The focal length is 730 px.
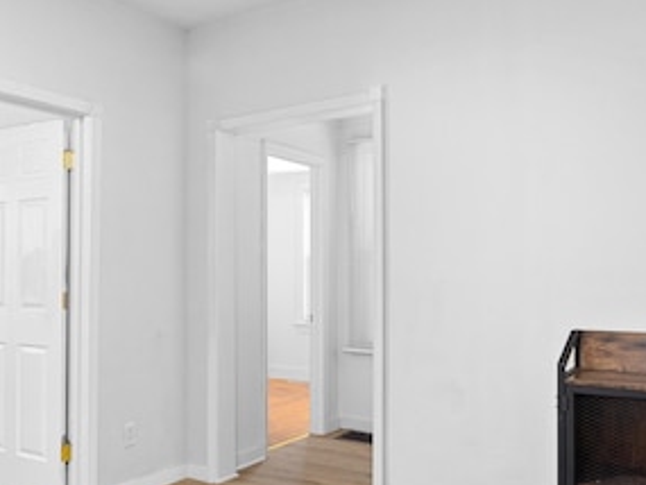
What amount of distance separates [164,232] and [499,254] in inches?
72.5

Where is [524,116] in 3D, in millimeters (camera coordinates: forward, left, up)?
(3325, -858, 540)

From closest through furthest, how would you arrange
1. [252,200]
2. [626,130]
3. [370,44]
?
[626,130], [370,44], [252,200]

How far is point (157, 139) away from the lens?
4.07 m

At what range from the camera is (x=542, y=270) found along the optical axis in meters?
3.25

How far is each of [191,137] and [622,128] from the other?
228 centimetres

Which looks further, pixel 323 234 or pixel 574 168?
pixel 323 234

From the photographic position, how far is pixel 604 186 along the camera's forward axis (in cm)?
315

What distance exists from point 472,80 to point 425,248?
790 mm

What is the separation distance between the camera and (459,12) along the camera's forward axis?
3504mm

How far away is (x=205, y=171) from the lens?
418 centimetres

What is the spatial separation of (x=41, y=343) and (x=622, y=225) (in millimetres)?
2784

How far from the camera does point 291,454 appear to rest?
483cm

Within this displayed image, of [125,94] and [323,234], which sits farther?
[323,234]

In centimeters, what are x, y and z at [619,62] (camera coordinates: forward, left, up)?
(314, -118, 72)

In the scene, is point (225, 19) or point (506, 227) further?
point (225, 19)

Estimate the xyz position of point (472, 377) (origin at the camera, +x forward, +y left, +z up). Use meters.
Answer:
(3.38, -0.66, -0.62)

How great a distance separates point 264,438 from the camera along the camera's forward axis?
15.5 feet

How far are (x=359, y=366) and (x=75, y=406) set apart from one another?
8.20ft

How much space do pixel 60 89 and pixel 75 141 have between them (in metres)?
0.29

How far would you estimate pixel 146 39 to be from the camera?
4.02 metres

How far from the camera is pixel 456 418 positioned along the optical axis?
3.41 metres

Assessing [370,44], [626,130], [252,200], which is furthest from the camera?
[252,200]
